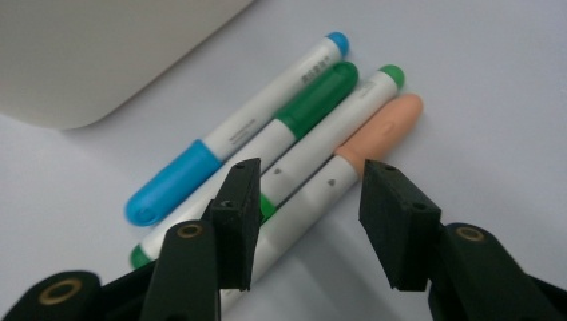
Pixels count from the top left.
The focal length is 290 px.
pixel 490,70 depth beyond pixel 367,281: 26 millimetres
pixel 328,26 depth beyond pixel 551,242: 42 millimetres
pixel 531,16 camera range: 158 millimetres
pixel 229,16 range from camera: 158 millimetres
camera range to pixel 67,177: 149 millimetres
